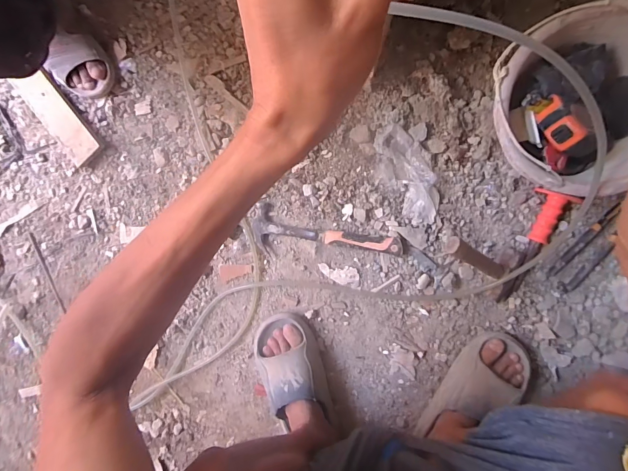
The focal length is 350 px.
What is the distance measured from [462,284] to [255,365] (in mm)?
451

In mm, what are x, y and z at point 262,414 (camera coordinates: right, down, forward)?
(-107, 379, 731)

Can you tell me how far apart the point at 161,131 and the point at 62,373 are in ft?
1.902

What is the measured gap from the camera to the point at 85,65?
691 millimetres

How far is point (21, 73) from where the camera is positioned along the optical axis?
0.400 metres

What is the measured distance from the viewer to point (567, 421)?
28.7cm

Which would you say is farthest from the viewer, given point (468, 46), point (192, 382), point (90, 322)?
point (192, 382)

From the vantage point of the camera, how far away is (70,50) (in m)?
0.672

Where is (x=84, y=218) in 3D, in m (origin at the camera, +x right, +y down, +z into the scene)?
(-0.500, -0.036, 0.757)

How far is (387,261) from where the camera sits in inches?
27.15

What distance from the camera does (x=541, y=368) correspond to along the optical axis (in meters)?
0.677

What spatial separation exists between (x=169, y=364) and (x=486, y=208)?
0.735 metres

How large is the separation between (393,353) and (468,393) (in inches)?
5.80

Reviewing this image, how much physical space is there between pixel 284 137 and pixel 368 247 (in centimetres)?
49.3

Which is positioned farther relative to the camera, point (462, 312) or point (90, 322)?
point (462, 312)

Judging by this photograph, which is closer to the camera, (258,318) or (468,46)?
(468,46)

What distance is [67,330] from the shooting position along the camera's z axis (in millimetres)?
260

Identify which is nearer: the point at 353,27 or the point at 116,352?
the point at 353,27

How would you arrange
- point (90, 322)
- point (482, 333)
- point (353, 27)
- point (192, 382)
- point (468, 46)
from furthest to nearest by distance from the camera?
point (192, 382), point (482, 333), point (468, 46), point (90, 322), point (353, 27)

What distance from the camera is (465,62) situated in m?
0.627

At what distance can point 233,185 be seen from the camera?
0.203 metres

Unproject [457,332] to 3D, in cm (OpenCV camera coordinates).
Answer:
(28.5, 19.2, 68.6)

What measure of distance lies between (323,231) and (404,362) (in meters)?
0.310
